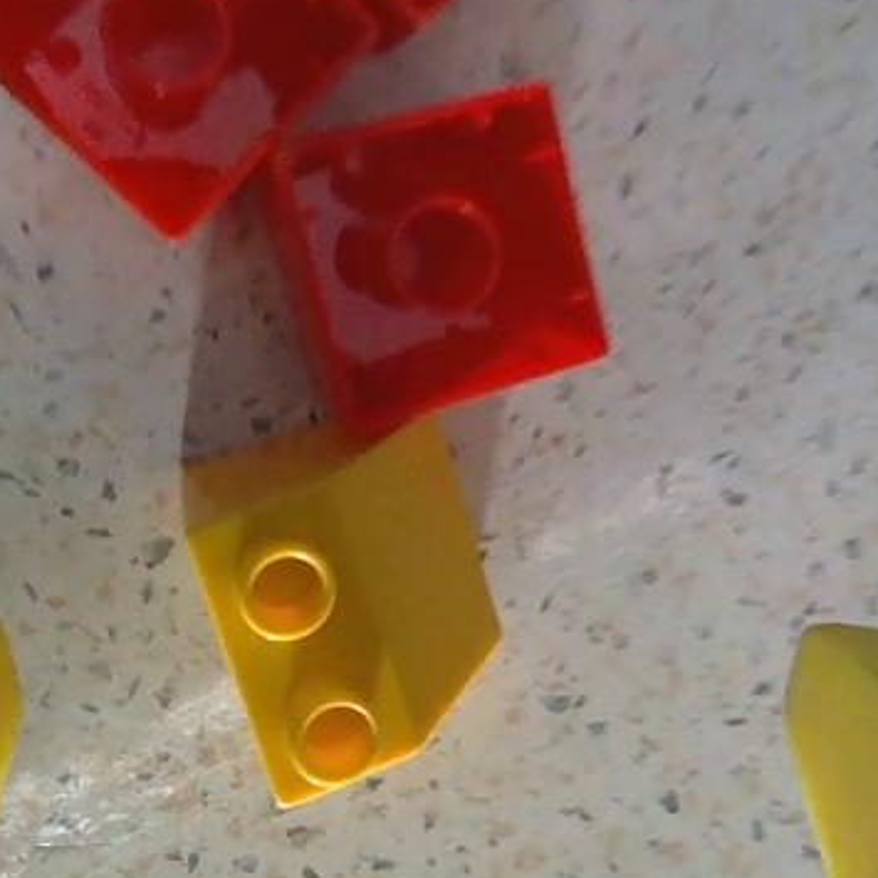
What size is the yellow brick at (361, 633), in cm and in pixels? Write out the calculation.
Physical size ≈ 3.8 cm
Opposite edges: (300, 434), (401, 760)
Size in the image = √((401 − 300)² + (760 − 434)²) = 341 px
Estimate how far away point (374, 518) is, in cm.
10.1
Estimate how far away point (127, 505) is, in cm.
12.0
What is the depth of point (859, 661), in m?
0.08
